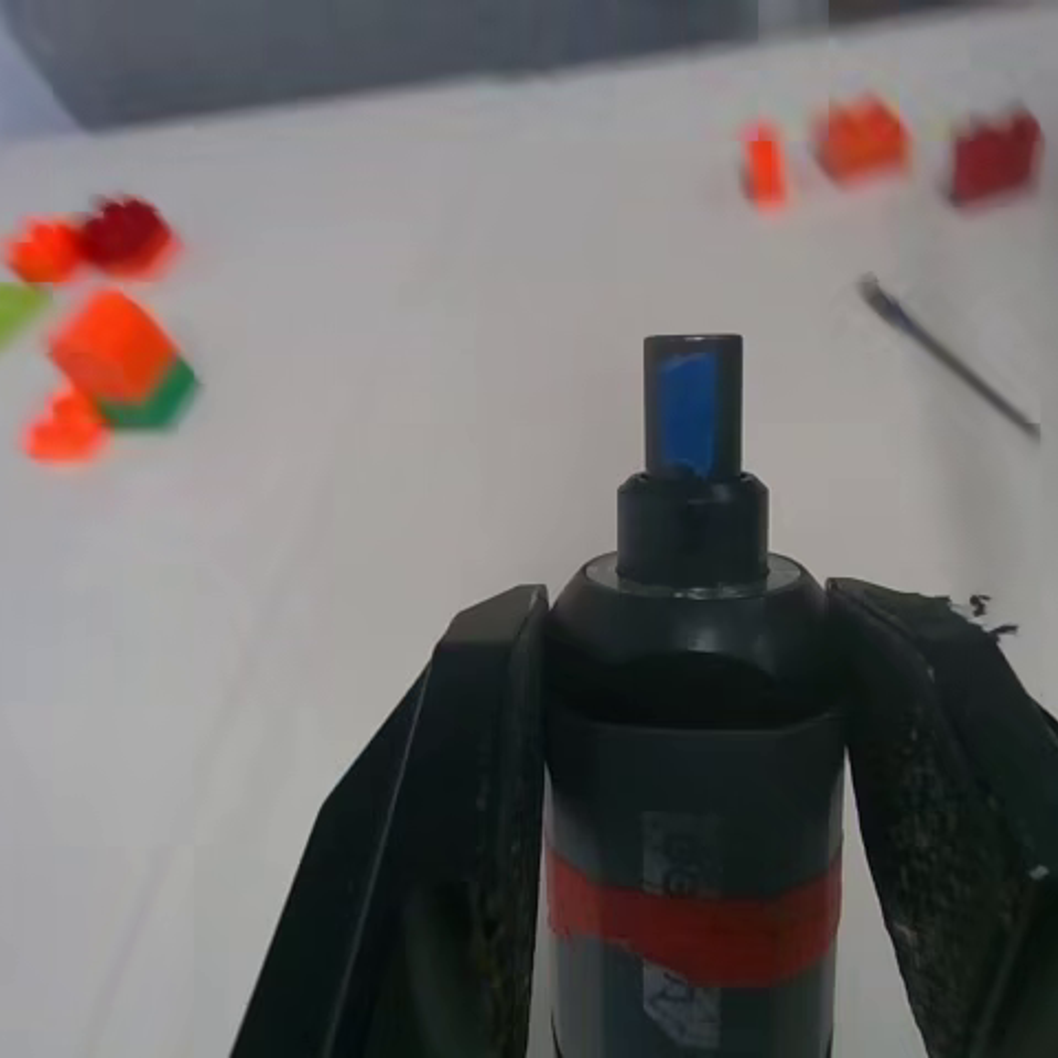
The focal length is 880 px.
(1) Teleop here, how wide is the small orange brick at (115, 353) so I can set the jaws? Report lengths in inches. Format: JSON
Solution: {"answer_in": 1.7}
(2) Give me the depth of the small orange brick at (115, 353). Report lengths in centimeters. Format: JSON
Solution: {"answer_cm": 35.4}
